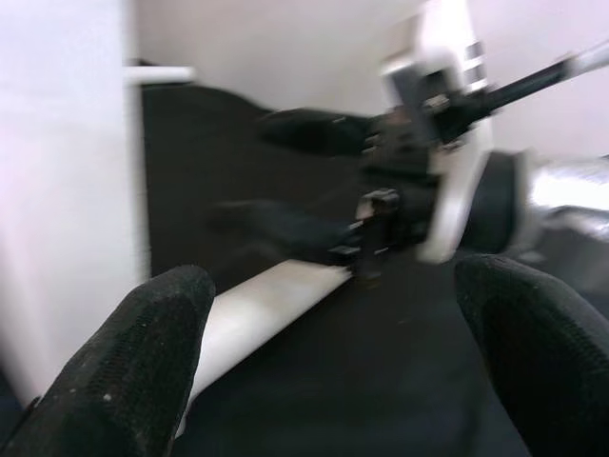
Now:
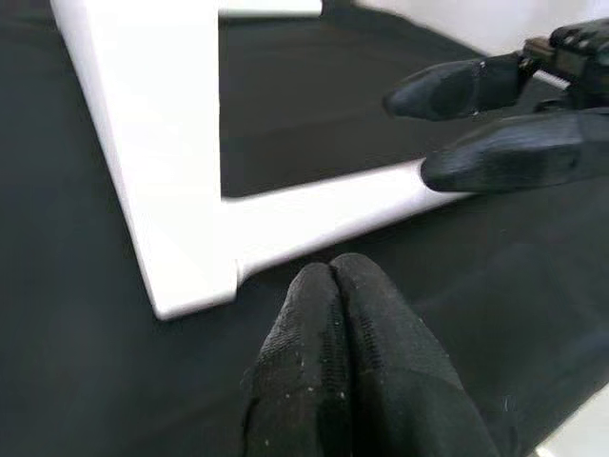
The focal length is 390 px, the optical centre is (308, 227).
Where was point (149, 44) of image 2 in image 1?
out of view
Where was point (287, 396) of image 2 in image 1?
on the gripper
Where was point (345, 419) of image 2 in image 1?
on the gripper
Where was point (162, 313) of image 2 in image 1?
out of view
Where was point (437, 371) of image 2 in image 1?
on the gripper
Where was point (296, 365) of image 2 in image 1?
on the gripper
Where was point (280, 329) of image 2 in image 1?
on the gripper
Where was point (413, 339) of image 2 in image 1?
on the gripper
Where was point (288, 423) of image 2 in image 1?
on the gripper
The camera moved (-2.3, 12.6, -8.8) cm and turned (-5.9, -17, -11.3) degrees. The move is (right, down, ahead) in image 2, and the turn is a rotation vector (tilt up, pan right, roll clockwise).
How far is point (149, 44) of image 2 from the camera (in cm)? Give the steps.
In image 1: out of view, so can't triangulate
Depth: about 12.9 cm
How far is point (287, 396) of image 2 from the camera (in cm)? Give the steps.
In image 1: it moves with the camera, so can't triangulate
Depth: about 5.9 cm
